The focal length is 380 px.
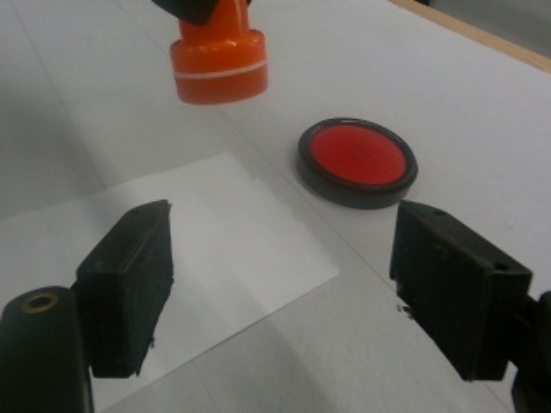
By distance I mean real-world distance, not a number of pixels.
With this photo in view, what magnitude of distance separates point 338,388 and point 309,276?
49 millimetres

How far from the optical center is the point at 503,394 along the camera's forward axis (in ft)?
0.482

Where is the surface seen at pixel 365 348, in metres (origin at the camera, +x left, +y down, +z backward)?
(-0.036, 0.057, -0.152)

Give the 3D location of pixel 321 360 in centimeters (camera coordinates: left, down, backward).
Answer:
(-1.7, 6.0, -14.6)

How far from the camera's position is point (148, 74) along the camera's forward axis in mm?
277

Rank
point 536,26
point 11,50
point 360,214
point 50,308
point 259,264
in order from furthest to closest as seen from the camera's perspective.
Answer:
point 536,26 > point 11,50 > point 360,214 > point 259,264 > point 50,308

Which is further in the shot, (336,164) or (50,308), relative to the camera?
(336,164)

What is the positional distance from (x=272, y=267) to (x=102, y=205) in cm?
9.2

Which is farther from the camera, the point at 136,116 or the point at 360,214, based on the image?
the point at 136,116

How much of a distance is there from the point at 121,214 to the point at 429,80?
27.1 centimetres

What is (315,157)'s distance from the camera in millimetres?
213

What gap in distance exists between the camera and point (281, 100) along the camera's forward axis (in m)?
0.273

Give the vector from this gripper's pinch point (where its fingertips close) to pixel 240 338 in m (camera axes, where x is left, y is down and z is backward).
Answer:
(0.015, 0.046, -0.035)

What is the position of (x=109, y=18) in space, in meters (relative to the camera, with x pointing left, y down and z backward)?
(0.155, -0.176, -0.336)

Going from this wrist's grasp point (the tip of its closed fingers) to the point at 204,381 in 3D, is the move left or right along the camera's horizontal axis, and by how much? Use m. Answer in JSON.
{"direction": "left", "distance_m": 0.027}

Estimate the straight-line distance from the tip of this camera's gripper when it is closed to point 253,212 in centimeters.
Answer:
8.3

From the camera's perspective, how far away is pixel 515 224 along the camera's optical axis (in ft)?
0.697

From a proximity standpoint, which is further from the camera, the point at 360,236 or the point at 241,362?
the point at 360,236

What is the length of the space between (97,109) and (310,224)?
16.2 cm

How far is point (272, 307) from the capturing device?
0.159 meters

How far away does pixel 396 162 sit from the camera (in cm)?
21.9

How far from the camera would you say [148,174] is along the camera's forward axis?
204 mm

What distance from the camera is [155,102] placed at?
25.4cm

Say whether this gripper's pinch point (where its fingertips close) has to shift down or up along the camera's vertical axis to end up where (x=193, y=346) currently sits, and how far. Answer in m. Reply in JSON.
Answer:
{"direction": "down", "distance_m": 0.048}

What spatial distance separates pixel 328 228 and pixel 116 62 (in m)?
0.214

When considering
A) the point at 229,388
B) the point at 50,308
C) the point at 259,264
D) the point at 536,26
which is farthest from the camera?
the point at 536,26

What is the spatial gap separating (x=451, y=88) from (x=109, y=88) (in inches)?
10.57
